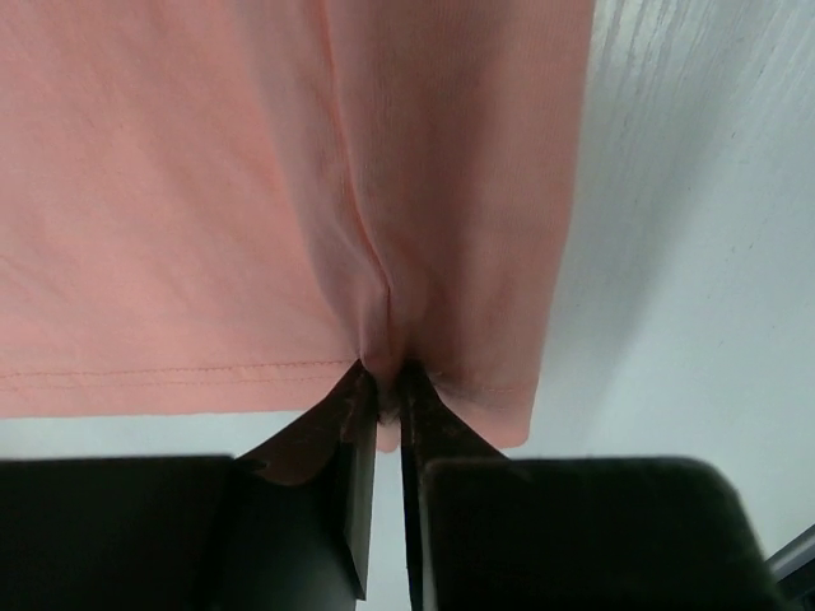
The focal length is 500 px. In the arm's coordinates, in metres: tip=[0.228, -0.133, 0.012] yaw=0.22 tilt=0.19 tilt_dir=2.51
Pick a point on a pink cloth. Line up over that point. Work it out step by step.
Pink cloth: pixel (259, 194)
Spot straight below the gripper: (391, 366)
Error right in the image ≈ -0.028 m
Error up in the image ≈ 0.057 m
Image right, in the arm's axes = (cos(yaw), sin(yaw)) = (cos(0.22), sin(0.22)) = (0.976, 0.218)
Image up, in the arm's axes = (-sin(yaw), cos(yaw)) = (-0.218, 0.976)
Move = error right × image right + error up × image up = -0.028 × (0.976, 0.218) + 0.057 × (-0.218, 0.976) = (-0.040, 0.050) m
New position = tip + move = (0.228, -0.133) + (-0.040, 0.050) = (0.188, -0.083) m
Distance to move = √((-0.040)² + 0.050²) = 0.064 m
Lined up before moving (within 0.02 m)? 0.064 ≥ 0.02, so no
